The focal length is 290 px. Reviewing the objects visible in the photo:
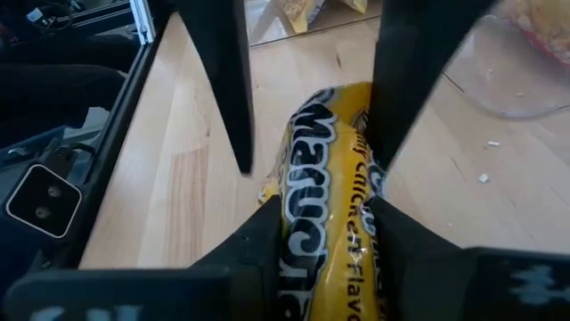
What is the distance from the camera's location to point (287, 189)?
85 mm

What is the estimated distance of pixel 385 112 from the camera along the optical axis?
9.7cm

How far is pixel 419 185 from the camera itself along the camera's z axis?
18.4cm

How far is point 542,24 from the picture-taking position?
0.220 meters

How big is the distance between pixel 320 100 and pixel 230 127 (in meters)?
0.033

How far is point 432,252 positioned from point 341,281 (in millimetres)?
22

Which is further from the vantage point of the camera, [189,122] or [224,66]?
[189,122]

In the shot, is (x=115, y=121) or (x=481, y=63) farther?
(x=115, y=121)

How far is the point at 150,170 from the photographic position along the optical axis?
0.810 ft

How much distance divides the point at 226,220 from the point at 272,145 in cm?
7.2

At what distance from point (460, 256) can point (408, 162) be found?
0.525 feet

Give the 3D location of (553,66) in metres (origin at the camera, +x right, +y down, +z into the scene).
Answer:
(0.213, -0.075, 0.227)

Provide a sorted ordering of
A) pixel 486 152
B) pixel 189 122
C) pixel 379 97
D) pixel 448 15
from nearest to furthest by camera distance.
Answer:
1. pixel 448 15
2. pixel 379 97
3. pixel 486 152
4. pixel 189 122

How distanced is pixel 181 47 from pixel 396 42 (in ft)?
1.232

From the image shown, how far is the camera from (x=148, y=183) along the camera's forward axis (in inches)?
9.35

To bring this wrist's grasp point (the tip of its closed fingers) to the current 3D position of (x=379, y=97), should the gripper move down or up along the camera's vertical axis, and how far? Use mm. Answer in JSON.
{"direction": "up", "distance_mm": 41}

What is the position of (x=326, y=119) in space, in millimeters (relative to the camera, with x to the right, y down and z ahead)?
(14, -14, 95)

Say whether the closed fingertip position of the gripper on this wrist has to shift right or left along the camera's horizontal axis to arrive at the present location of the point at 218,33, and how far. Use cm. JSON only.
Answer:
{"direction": "left", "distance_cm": 2.9}

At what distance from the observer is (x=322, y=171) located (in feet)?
0.275

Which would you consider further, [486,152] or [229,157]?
[229,157]

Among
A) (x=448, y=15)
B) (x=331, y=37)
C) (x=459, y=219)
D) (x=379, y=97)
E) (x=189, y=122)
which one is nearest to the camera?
(x=448, y=15)

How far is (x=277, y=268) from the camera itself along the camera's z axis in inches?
2.87

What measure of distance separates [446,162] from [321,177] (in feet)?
0.476

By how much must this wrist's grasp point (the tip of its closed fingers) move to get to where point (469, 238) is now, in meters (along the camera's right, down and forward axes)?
(0.089, 0.023, 0.046)

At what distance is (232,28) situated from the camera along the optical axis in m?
0.079

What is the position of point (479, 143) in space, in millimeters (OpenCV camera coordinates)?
(133, -12, 196)

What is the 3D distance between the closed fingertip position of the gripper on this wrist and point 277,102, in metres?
0.180
